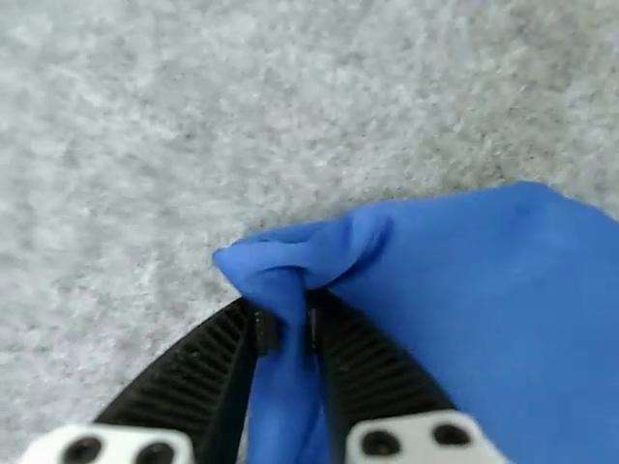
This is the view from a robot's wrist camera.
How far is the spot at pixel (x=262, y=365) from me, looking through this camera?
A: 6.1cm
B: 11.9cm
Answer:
B
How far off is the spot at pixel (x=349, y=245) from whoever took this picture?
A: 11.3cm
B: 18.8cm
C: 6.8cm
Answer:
A
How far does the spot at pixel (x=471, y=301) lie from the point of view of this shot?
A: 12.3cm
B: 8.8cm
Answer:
A
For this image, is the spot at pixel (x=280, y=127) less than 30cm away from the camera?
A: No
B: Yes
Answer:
B
